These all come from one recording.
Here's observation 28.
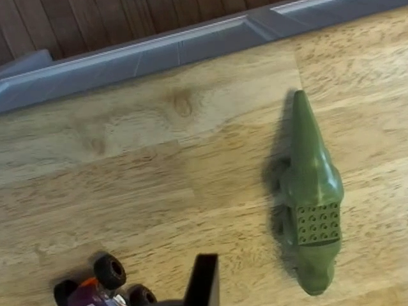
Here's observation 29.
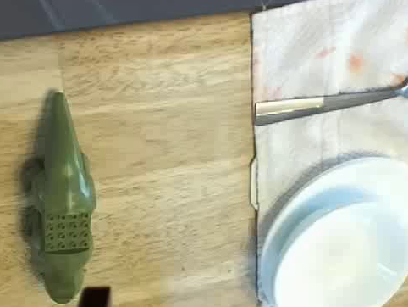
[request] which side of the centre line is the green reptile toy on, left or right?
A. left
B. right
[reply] A.
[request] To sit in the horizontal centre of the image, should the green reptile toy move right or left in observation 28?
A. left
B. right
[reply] A.
